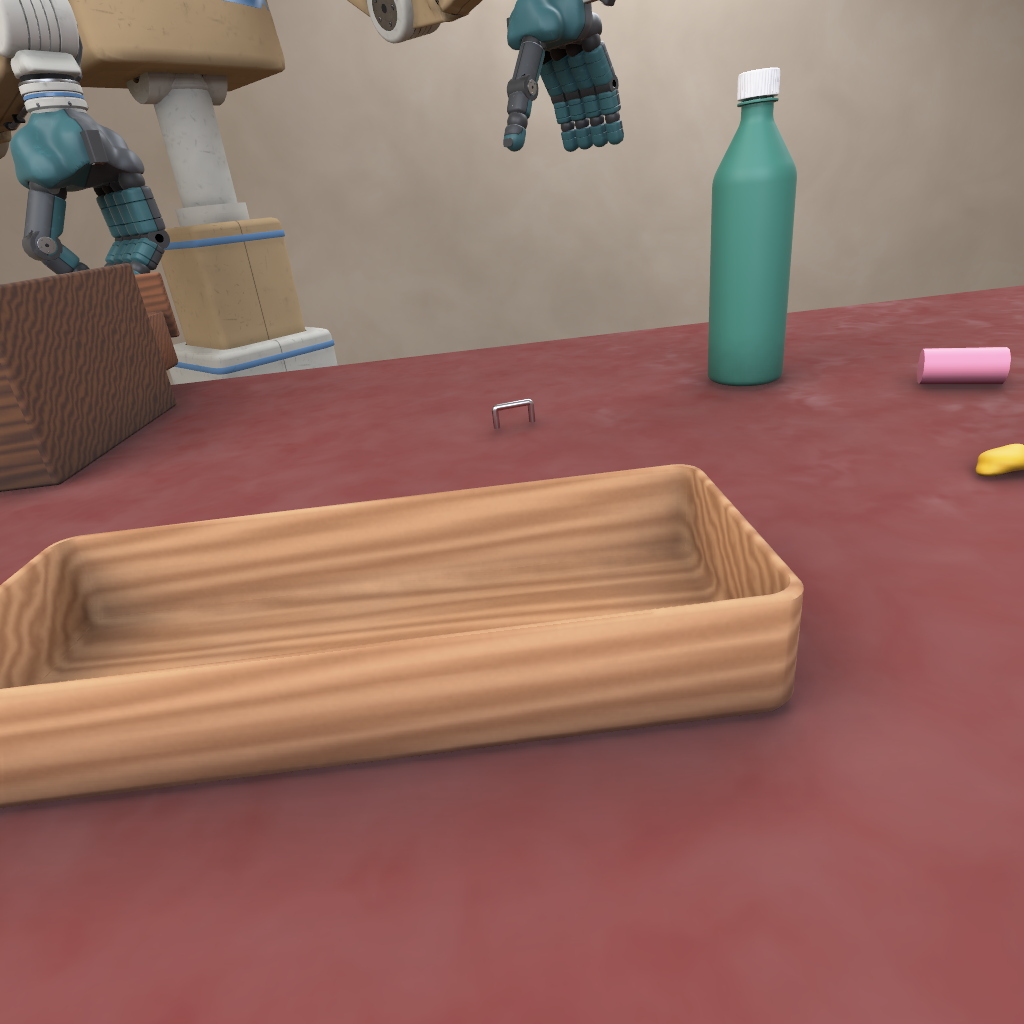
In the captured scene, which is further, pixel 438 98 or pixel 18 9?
pixel 438 98

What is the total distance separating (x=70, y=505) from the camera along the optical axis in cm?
44.8

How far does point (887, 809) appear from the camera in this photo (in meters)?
0.175

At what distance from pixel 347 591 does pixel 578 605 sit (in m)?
0.105

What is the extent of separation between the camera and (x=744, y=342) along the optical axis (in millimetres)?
518

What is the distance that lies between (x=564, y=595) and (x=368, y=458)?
0.798ft

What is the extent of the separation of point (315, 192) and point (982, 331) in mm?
2350

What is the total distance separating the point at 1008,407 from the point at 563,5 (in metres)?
0.793

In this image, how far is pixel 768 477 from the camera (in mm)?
373

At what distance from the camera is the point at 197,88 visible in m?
1.142

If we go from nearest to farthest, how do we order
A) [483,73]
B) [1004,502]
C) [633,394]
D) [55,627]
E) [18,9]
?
[55,627], [1004,502], [633,394], [18,9], [483,73]

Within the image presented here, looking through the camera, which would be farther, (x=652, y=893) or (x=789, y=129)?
(x=789, y=129)

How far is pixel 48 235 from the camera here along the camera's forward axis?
0.739 metres

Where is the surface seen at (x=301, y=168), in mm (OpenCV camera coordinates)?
(-758, -1236, 2368)

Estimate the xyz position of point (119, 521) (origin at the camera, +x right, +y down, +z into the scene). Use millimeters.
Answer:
(-247, 6, 413)

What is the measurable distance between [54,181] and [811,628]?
867 millimetres

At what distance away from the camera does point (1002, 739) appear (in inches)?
7.56

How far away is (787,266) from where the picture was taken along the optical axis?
1.645 ft

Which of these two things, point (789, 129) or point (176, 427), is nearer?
point (176, 427)

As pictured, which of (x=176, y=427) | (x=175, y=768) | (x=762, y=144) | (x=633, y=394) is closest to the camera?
(x=175, y=768)

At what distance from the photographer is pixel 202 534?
0.285 meters

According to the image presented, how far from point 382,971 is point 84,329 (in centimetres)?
56.5

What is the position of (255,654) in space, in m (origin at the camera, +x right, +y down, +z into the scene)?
(-0.102, 0.057, 0.262)
